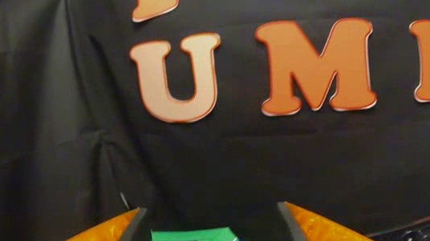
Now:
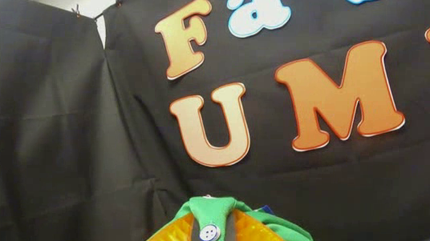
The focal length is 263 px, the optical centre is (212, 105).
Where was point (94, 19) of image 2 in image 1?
out of view
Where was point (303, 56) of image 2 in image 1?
[288, 19]
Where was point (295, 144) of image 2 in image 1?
[265, 107]
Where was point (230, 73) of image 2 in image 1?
[206, 23]
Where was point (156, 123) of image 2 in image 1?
[111, 67]
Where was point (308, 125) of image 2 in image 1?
[281, 89]
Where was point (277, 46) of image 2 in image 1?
[262, 3]
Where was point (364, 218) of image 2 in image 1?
[323, 191]
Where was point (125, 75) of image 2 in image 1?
[82, 14]
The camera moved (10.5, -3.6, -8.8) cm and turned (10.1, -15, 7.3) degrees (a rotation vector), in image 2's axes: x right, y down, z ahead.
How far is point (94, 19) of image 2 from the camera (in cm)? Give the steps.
Same point in image 1: out of view, so can't triangulate
Estimated depth ~ 128.9 cm
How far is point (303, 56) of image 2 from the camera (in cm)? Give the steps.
Same point in image 1: (288, 19)
Lens distortion: too large to triangulate
Estimated depth ~ 83.6 cm
